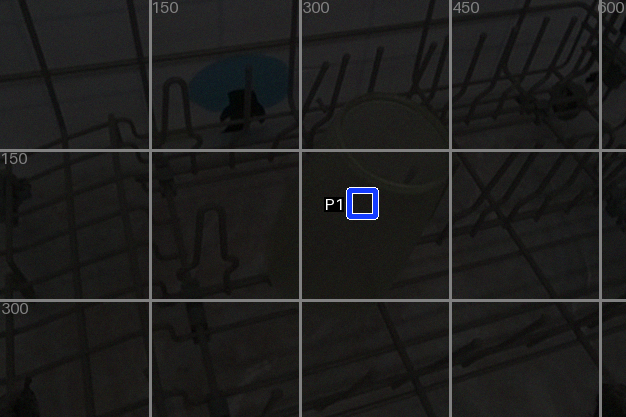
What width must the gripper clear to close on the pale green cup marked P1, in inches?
approx. 3 inches
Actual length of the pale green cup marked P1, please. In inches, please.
approx. 5 inches
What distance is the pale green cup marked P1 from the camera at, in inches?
approx. 10 inches
